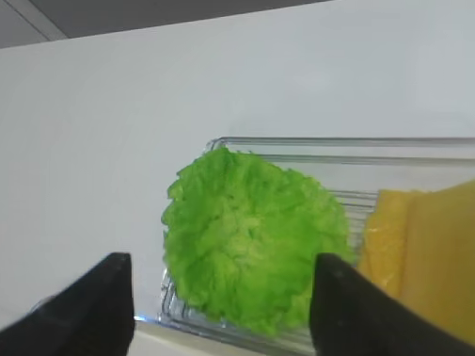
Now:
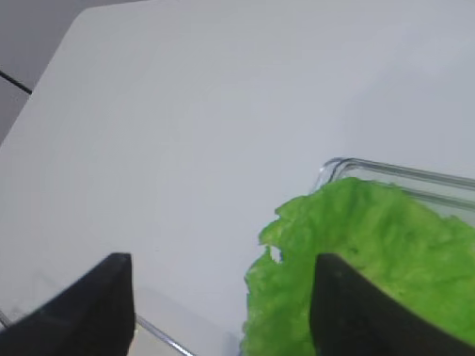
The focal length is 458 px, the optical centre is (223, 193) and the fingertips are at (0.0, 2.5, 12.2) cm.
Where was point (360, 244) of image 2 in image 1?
[234, 191]
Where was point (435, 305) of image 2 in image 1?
[283, 224]
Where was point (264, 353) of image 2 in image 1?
[179, 263]
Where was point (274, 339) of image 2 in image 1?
[185, 255]
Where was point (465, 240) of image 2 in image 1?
[297, 182]
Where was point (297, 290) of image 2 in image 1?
[196, 222]
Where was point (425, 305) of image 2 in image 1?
[278, 225]
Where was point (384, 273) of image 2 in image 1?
[251, 210]
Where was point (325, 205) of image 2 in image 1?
[208, 165]
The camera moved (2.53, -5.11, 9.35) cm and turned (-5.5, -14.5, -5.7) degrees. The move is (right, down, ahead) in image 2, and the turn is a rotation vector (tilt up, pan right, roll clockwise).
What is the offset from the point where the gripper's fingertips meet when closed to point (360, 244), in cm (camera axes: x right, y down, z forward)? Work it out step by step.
Same point in image 1: (234, 191)
Lens distortion: small
With the camera's turn undone = (234, 191) rotated by (5.5, 14.5, 5.7) degrees = (356, 153)
Parallax in y = 153 − 244 = -91 px
Pixels from centre = 153 − 193 = -40 px
Depth = (focal length × move down − pixels from centre × move ahead) ÷ parallax = (458 × (-5.11) − (-40) × 9.35) ÷ (-91) = (-2340.38 − (-374)) ÷ (-91) = -1966.38 ÷ (-91) = 21.6 cm
Right of the camera = (x − centre x) × depth ÷ focal length = (360 − 223) × 21.6 ÷ 458 = 6.5 cm
Down from the camera = (y − centre y) × depth ÷ focal length = (244 − 193) × 21.6 ÷ 458 = 2.4 cm
From the fingertips = (right, down, depth) − fingertips = (6.5, 2.4, 21.6) − (0.0, 2.5, 12.2) = (6.5, -0.1, 9.4) cm
Would the fingertips close on that exact spot? no
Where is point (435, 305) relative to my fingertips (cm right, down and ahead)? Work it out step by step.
Same point in image 1: (283, 224)
Lens distortion: small
With the camera's turn undone = (283, 224) rotated by (5.5, 14.5, 5.7) degrees = (406, 193)
Parallax in y = 193 − 305 = -112 px
Pixels from centre = 193 − 193 = 0 px
Depth = (focal length × move down − pixels from centre × move ahead) ÷ parallax = (458 × (-5.11) − 0 × 9.35) ÷ (-112) = (-2340.38 − 0) ÷ (-112) = -2340.38 ÷ (-112) = 20.9 cm
Right of the camera ≈ 9.5 cm
Down from the camera ≈ 5.1 cm
From the fingertips = (right, down, depth) − fingertips = (9.5, 5.1, 20.9) − (0.0, 2.5, 12.2) = (9.5, 2.6, 8.7) cm
Would the fingertips close on that exact spot? no
